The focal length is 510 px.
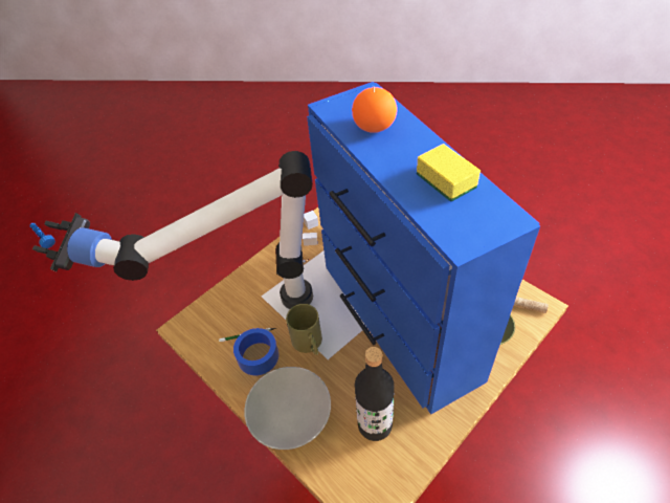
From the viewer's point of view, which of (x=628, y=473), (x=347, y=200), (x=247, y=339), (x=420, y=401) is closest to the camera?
(x=347, y=200)

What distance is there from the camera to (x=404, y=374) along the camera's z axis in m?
1.136

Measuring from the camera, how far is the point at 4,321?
7.814ft

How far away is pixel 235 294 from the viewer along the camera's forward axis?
1.373 metres

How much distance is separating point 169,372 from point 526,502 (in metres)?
1.451

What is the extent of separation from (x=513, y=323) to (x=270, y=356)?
581 mm

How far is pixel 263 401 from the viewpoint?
3.772 feet

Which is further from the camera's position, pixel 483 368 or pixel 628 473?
pixel 628 473

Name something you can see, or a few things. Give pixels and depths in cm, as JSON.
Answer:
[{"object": "sponge", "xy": [447, 172], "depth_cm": 81.3}, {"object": "bottle", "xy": [374, 397], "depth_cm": 94.3}, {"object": "bowl", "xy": [287, 408], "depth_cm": 114.7}]

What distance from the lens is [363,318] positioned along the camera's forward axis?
125.3cm

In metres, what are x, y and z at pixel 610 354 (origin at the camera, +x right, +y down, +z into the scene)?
(1.118, 0.418, 2.065)

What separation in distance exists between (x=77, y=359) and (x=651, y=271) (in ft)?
8.500

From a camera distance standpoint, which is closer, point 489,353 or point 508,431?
point 489,353

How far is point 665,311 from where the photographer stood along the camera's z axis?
2179mm

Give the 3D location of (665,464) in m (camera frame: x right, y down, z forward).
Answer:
(1.153, 0.744, 1.778)

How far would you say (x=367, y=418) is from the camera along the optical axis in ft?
3.306

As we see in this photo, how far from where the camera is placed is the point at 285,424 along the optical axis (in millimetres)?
1122

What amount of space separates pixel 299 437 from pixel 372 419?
186mm
